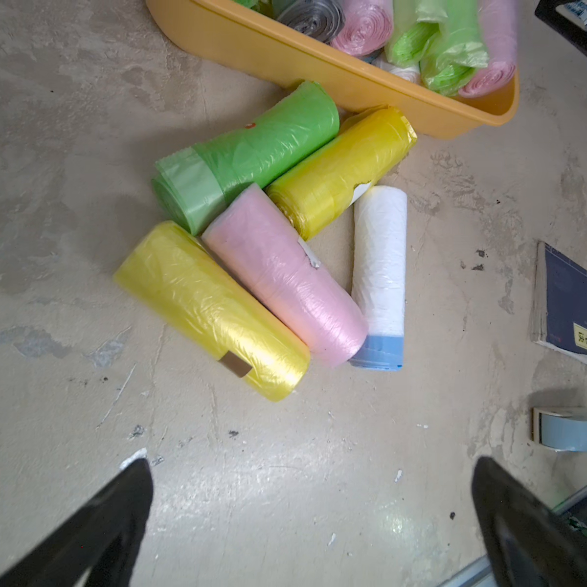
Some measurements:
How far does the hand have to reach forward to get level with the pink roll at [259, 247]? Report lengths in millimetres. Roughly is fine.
137 mm

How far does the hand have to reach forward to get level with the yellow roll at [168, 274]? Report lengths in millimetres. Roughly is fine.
109 mm

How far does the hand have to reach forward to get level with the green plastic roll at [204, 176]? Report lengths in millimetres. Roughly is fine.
151 mm

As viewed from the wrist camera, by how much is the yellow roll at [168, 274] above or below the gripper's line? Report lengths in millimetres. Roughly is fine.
8 mm up

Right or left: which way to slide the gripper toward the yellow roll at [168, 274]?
left

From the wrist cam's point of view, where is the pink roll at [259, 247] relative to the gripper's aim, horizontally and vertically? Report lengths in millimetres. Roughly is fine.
35 mm to the left; 12 mm up

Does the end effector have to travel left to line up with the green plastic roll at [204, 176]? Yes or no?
yes

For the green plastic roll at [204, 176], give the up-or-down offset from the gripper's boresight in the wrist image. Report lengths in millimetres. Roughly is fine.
52 mm up

